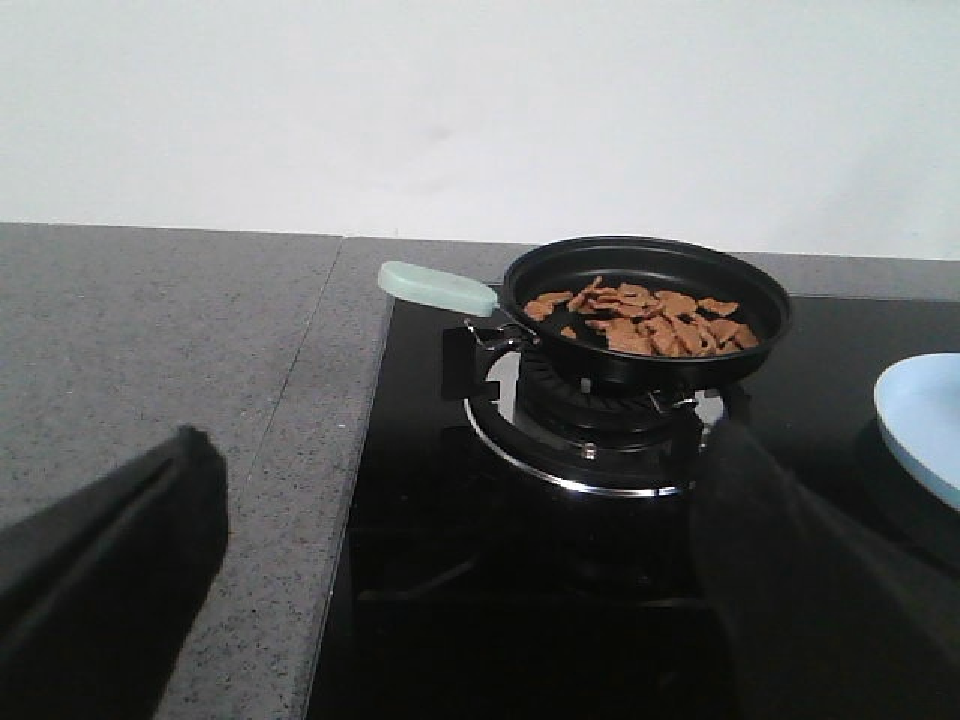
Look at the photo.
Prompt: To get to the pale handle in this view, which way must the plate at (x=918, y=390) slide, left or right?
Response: Left

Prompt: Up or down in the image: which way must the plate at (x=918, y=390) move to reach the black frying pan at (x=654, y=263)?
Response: Up

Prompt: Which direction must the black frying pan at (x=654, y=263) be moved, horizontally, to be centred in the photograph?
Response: Left

